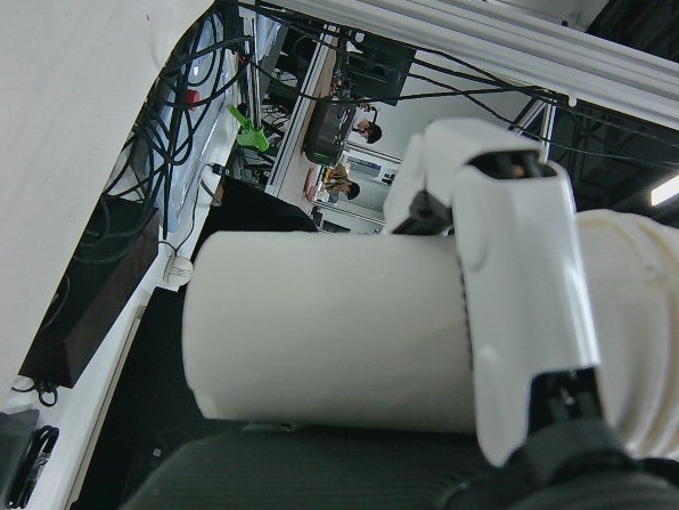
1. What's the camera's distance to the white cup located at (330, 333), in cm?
10.6
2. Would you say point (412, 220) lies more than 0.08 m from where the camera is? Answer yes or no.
Yes
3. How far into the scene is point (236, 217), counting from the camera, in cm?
139.7
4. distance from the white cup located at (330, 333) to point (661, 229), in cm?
7.0
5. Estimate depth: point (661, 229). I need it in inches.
4.2
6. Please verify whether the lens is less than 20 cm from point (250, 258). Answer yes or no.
Yes
